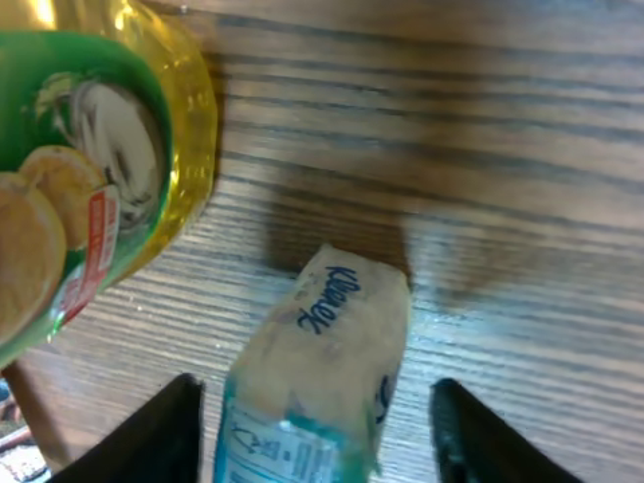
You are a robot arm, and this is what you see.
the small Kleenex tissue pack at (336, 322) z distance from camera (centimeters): 8.5
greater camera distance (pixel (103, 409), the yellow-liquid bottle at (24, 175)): pixel (103, 409)
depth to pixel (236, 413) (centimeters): 7.5
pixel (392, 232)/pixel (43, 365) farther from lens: pixel (43, 365)
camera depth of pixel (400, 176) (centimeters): 9.8
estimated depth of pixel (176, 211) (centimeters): 9.6
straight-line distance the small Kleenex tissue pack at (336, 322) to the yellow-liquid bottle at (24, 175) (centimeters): 5.6
